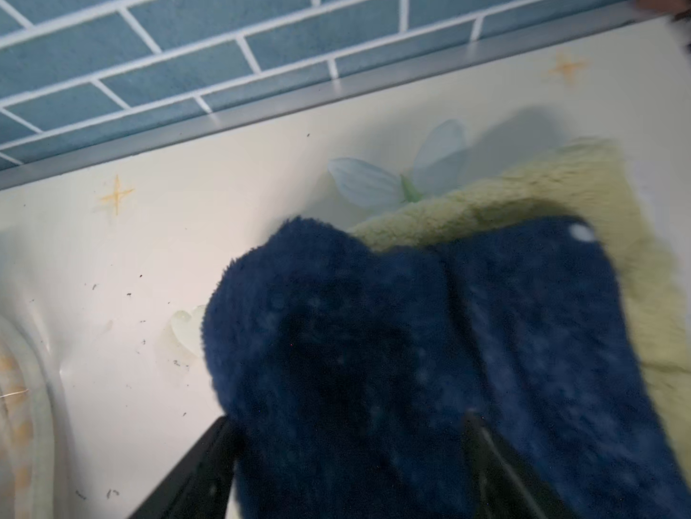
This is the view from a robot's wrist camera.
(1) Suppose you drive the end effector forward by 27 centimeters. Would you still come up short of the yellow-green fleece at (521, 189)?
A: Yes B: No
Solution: B: No
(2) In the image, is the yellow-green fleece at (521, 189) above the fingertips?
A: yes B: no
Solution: A: yes
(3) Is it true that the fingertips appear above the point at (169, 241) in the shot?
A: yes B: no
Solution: B: no
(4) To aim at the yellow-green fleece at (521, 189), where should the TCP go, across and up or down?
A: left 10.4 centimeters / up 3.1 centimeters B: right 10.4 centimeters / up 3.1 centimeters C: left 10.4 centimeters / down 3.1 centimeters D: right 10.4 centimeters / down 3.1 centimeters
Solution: B: right 10.4 centimeters / up 3.1 centimeters
